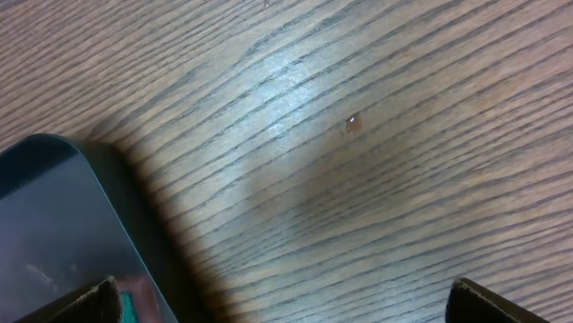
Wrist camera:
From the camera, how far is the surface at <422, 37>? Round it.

18 cm.

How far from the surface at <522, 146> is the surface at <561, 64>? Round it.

5 cm.

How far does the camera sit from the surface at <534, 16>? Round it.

18 cm.

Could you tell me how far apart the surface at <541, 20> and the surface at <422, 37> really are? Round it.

6 cm.

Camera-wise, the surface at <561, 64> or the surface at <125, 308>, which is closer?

The surface at <561, 64>.

